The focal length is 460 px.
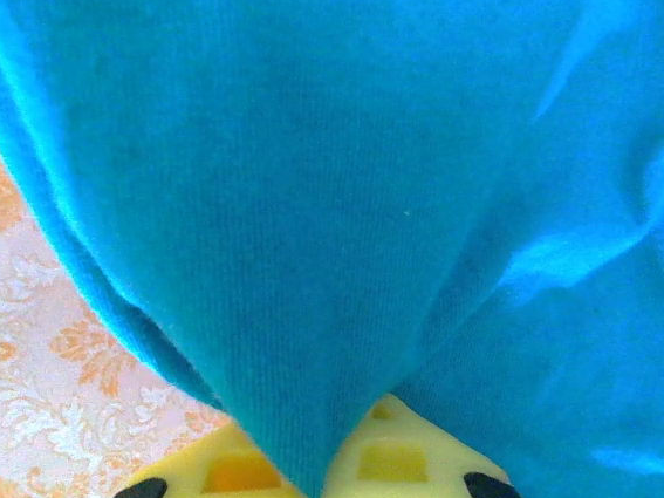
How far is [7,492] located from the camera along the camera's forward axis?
196 millimetres

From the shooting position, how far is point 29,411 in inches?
8.00

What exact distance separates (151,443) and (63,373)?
2.67 inches

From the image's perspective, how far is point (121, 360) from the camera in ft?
0.782

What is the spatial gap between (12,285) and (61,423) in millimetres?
70

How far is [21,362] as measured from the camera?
200 mm

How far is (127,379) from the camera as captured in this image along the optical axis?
24.1 cm

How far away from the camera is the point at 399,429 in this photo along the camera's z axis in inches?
2.97

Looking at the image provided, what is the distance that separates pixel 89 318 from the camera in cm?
22.5

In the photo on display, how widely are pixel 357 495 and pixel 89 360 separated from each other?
8.20 inches

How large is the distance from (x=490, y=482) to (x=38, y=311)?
0.696 ft

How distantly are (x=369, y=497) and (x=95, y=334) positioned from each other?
0.209 metres

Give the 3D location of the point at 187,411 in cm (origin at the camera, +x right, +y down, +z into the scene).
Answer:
(-8.6, 9.7, 27.2)

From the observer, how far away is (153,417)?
9.99 inches

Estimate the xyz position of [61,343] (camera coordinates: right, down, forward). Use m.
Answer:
(-0.129, 0.045, 0.214)

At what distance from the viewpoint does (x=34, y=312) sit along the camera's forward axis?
0.671 feet

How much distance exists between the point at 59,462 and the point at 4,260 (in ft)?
0.324

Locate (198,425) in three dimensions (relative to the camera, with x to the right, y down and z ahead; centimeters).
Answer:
(-8.2, 10.8, 27.8)
